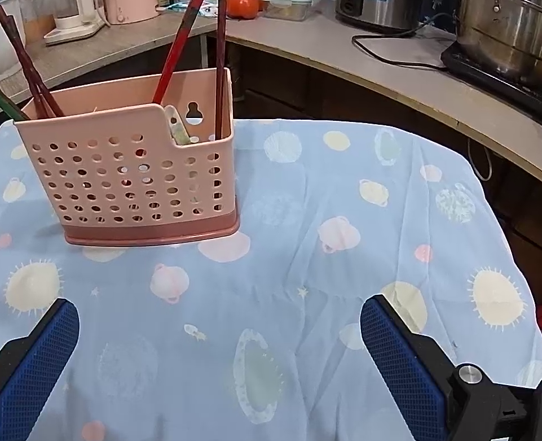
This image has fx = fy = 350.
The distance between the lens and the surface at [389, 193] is 38.1 cm.
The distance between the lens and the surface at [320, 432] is 21.5 cm.
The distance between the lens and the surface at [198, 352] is 25.6 cm.
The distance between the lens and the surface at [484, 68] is 58.6 cm.
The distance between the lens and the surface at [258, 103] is 97.0 cm.
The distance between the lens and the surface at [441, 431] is 5.9 cm.
